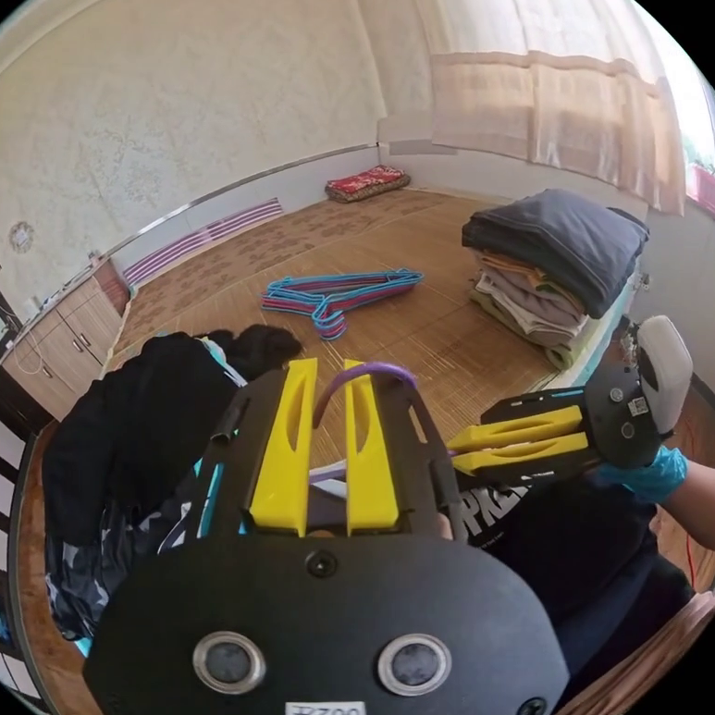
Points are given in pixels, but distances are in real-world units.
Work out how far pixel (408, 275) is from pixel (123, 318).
Just about 159.5cm.
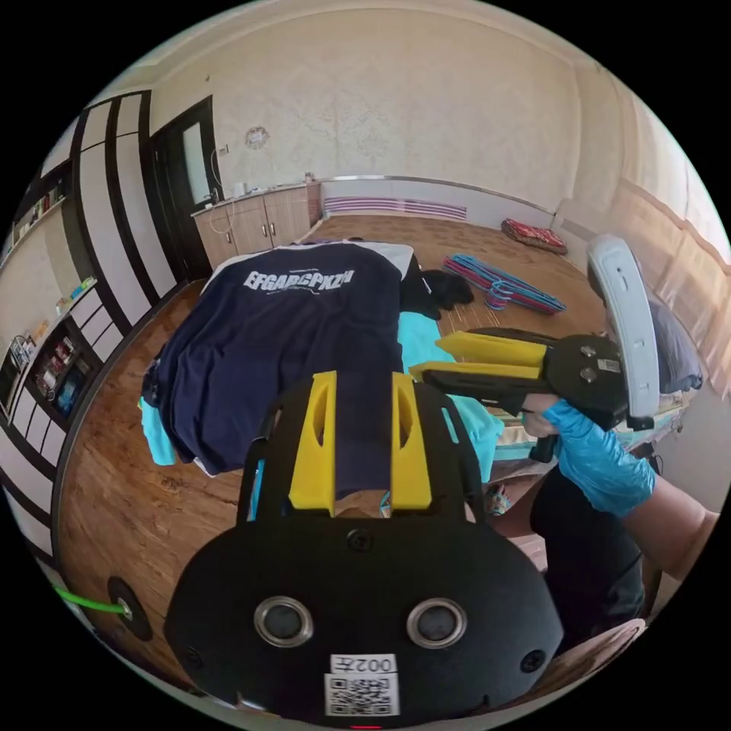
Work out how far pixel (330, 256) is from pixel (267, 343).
Just about 34.5cm.
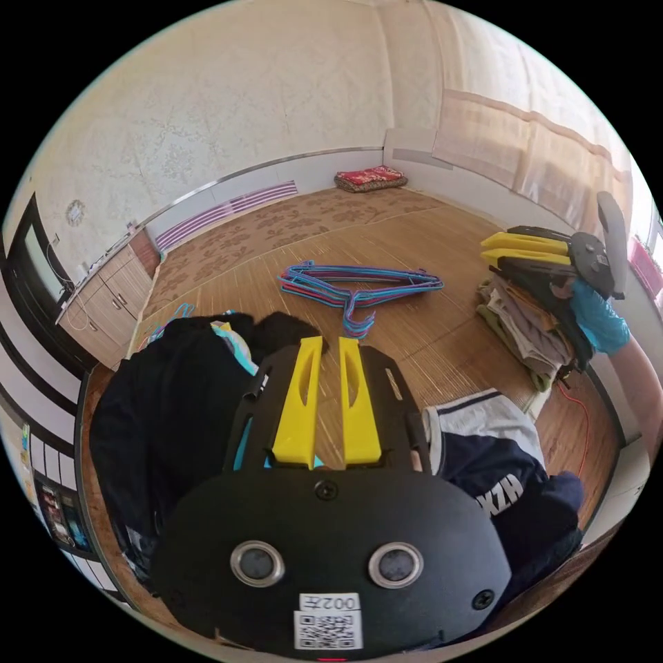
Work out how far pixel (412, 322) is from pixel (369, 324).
Just about 14.1cm.
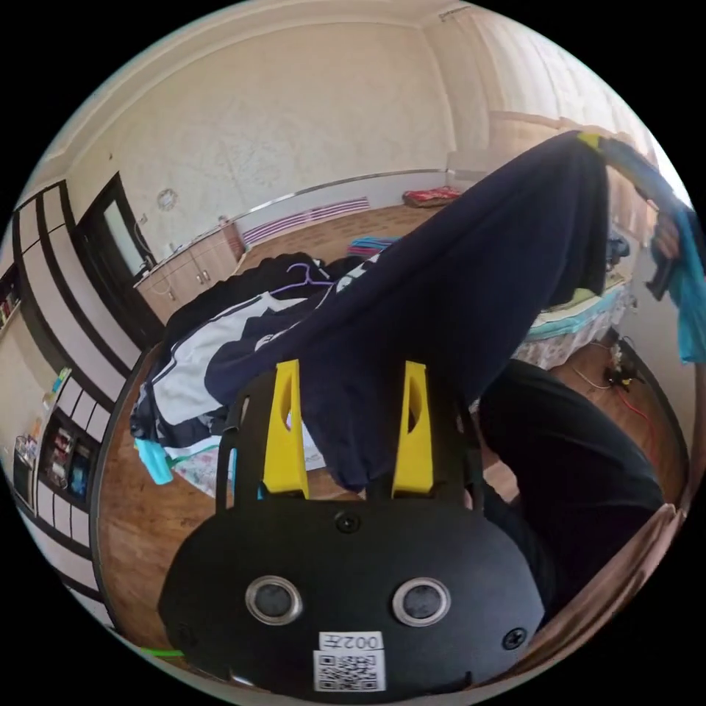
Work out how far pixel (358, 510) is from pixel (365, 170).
Just about 240.8cm.
